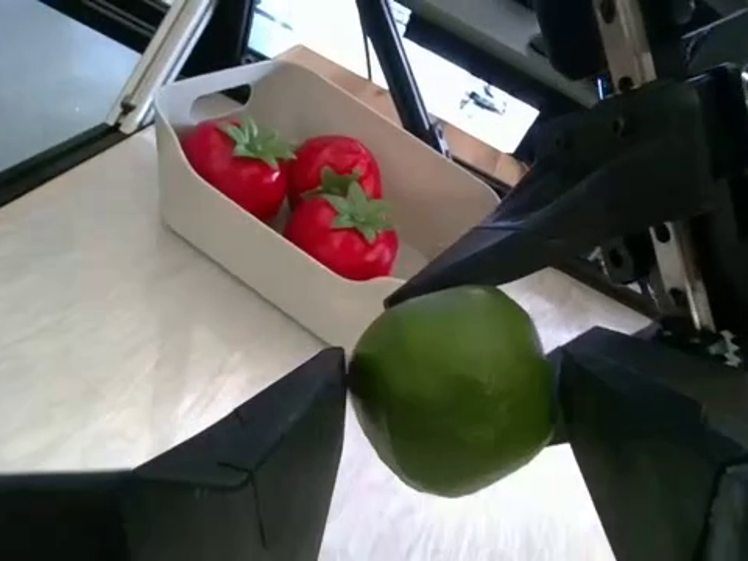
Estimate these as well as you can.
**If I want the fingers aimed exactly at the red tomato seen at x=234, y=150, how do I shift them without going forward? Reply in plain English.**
It needs 11.7 cm to the left and 2.4 cm up.

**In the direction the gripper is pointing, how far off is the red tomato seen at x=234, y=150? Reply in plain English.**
Roughly 21.4 cm.

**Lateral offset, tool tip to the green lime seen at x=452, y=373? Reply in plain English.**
Approximately 0.3 cm to the left.

